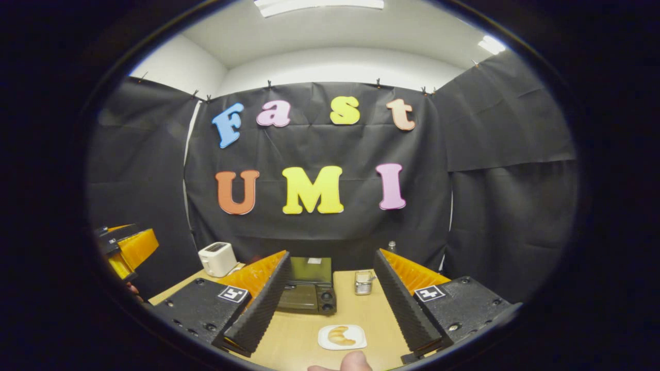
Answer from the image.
Input: What is the depth value of the surface at (x=294, y=285)? No need to be exact.
Output: 42 cm
Input: From this vantage point, how far off is the surface at (x=349, y=180)? No need to be exact.
Output: 95 cm
Input: what is distance of the surface at (x=299, y=134) to the camera
No need to be exact.
Output: 93 cm
Input: If I'm looking through this camera, how far away is the surface at (x=249, y=230)? No need to be exact.
Output: 90 cm
Input: Pick the nearer of the surface at (x=274, y=76) and the surface at (x=458, y=217).
Output: The surface at (x=458, y=217)
Input: Depth to the surface at (x=238, y=178), please. No need to be exact.
Output: 90 cm
Input: What's the distance between the surface at (x=249, y=230) and the surface at (x=238, y=178)? No need to be exact.
Output: 37 cm
